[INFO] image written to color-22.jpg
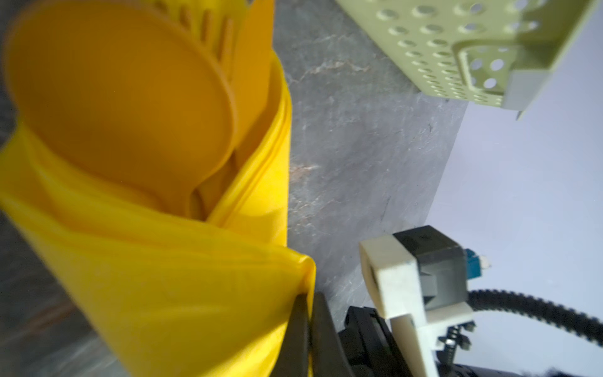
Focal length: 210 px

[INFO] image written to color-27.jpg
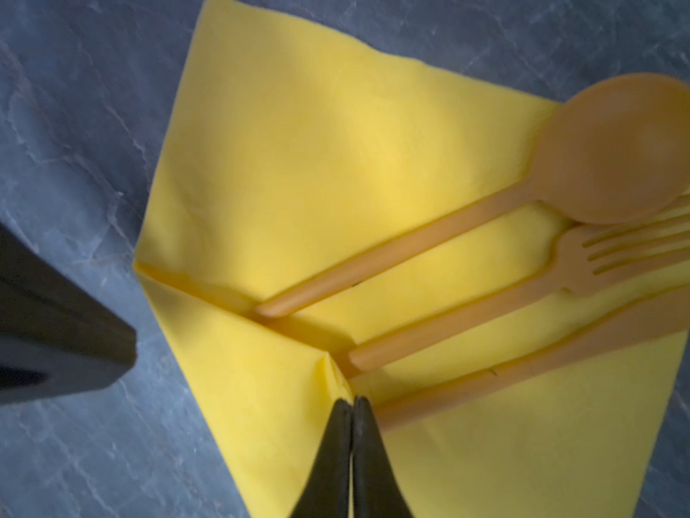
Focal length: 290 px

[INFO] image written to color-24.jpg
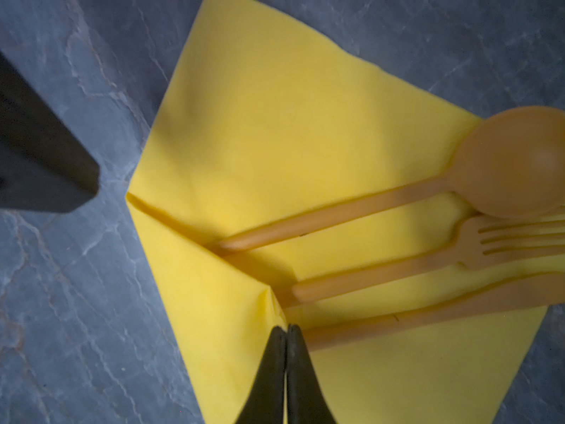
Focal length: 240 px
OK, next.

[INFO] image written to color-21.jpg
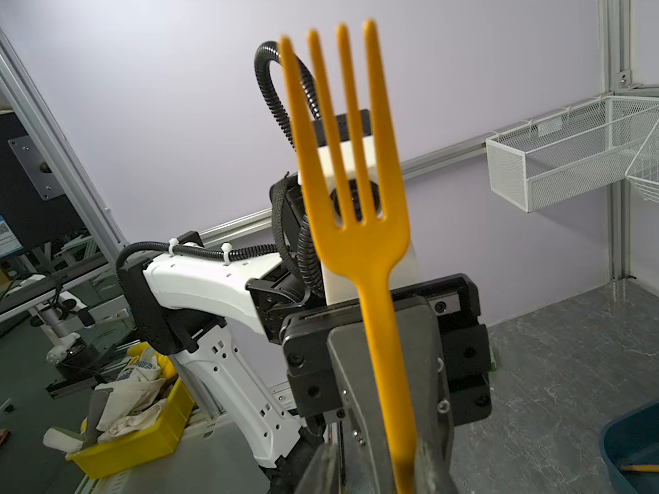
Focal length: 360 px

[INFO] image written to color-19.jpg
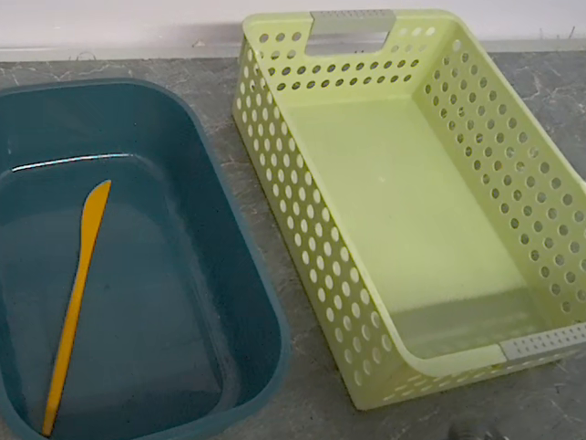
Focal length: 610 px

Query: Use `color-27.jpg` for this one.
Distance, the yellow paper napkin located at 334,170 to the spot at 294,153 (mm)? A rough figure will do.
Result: Roughly 16mm in a straight line.
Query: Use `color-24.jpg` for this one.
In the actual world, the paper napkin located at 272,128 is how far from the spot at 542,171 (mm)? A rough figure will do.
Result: approx 113mm
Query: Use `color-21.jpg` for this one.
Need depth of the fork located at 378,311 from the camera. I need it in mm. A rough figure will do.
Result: The camera is 90mm from the fork located at 378,311.
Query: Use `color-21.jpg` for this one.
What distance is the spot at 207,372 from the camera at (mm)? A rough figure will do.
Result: Around 472mm.
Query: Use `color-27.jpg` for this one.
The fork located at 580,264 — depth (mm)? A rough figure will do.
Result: I'd estimate 97mm.
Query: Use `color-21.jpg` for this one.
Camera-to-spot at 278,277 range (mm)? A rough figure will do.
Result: I'd estimate 329mm.
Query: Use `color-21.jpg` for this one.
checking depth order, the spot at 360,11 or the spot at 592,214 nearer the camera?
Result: That's the spot at 360,11.
